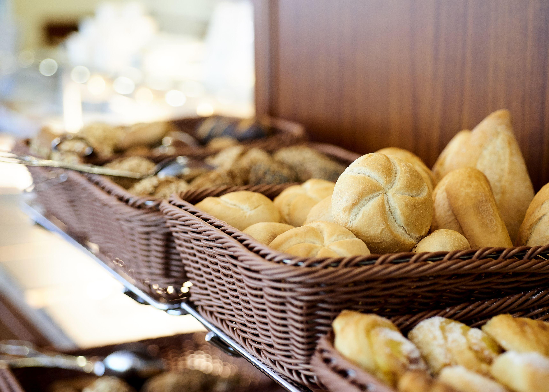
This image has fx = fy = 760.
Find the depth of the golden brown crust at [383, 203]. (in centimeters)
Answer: It's roughly 63.8 cm from the lens.
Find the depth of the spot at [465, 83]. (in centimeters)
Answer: It's roughly 88.8 cm from the lens.
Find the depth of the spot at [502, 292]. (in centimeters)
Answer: It's roughly 61.1 cm from the lens.
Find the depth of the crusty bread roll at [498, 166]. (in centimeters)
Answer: It's roughly 73.4 cm from the lens.
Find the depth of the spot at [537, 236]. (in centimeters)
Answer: It's roughly 65.6 cm from the lens.
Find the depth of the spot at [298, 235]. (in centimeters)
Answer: It's roughly 62.5 cm from the lens.
